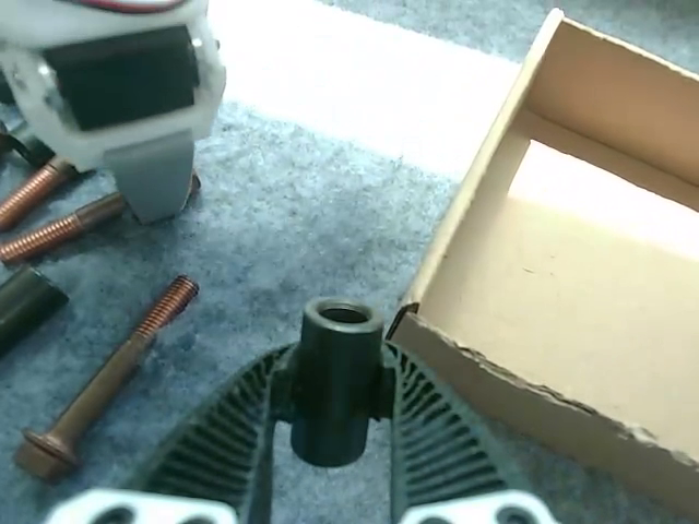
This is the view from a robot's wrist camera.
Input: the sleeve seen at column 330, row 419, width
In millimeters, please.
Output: 20mm
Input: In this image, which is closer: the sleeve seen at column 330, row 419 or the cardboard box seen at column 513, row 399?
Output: the sleeve
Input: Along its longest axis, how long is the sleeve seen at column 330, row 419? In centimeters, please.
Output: 3.7cm
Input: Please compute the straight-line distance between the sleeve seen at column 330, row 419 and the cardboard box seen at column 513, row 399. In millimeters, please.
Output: 63mm
